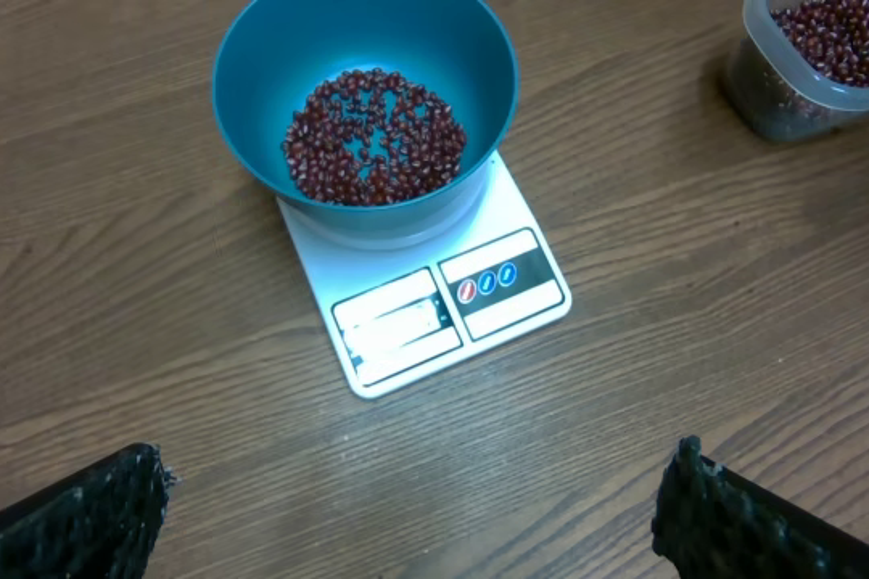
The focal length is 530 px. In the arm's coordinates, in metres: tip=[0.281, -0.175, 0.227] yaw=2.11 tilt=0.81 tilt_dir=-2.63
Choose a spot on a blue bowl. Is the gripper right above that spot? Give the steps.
Blue bowl: pixel (298, 41)
Where the gripper would land: (405, 482)
Offset right in the picture ≈ -0.072 m
Offset up in the picture ≈ 0.261 m
Picture right, in the arm's axes = (cos(yaw), sin(yaw)) = (cos(2.11), sin(2.11)) = (-0.513, 0.858)
Picture up, in the arm's axes = (-sin(yaw), cos(yaw)) = (-0.858, -0.513)
Move = offset right × picture right + offset up × picture up = -0.072 × (-0.513, 0.858) + 0.261 × (-0.858, -0.513) = (-0.187, -0.196) m
Goal = tip + move = (0.281, -0.175) + (-0.187, -0.196) = (0.094, -0.371) m
Distance to move = √((-0.187)² + (-0.196)²) = 0.271 m
Lined up (within 0.02 m)? 0.271 ≥ 0.02, so no
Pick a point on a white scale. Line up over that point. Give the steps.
White scale: pixel (435, 291)
Where the gripper would land: (405, 482)
Offset right in the picture ≈ 0.017 m
Offset up in the picture ≈ 0.114 m
Picture right, in the arm's axes = (cos(yaw), sin(yaw)) = (cos(2.11), sin(2.11)) = (-0.513, 0.858)
Picture up, in the arm's axes = (-sin(yaw), cos(yaw)) = (-0.858, -0.513)
Move = offset right × picture right + offset up × picture up = 0.017 × (-0.513, 0.858) + 0.114 × (-0.858, -0.513) = (-0.107, -0.044) m
Goal = tip + move = (0.281, -0.175) + (-0.107, -0.044) = (0.174, -0.219) m
Distance to move = √((-0.107)² + (-0.044)²) = 0.116 m
Already lined up (within 0.02 m)? 0.116 ≥ 0.02, so no
